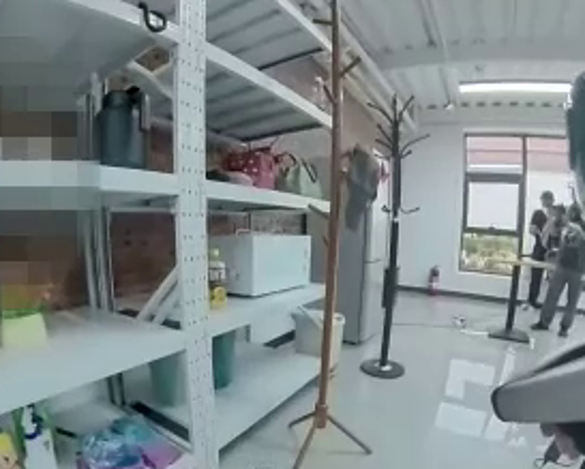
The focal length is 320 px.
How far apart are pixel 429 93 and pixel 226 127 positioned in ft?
12.85

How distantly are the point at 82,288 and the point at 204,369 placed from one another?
2.305 feet

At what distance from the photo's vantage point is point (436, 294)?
502.6 centimetres

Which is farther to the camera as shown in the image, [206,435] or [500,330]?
[500,330]

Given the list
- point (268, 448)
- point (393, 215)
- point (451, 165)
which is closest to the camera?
point (268, 448)

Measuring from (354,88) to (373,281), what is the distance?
2.29 m

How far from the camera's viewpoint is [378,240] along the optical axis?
2.66m

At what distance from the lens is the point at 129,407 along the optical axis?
3.834ft

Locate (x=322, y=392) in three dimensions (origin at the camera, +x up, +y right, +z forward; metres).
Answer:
(-0.584, 0.124, 1.110)

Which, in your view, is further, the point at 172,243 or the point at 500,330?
the point at 500,330

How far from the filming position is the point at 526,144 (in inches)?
185.26

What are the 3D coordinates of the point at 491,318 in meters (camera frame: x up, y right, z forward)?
(-0.921, 2.528, 3.719)

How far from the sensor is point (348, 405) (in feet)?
4.96

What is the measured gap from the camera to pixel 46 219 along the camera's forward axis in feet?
3.48

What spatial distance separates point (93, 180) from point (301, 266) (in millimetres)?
1082

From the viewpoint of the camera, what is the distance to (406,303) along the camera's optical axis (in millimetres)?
4359

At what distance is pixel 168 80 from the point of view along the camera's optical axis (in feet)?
3.39

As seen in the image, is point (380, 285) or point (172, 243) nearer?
point (172, 243)

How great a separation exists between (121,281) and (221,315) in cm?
63.1

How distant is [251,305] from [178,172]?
58.4 cm

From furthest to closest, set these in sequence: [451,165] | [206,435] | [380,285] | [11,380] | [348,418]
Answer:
[451,165], [380,285], [348,418], [206,435], [11,380]

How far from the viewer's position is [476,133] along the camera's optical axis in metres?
4.99

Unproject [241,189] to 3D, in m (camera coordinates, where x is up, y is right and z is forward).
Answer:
(0.149, -0.164, 1.067)
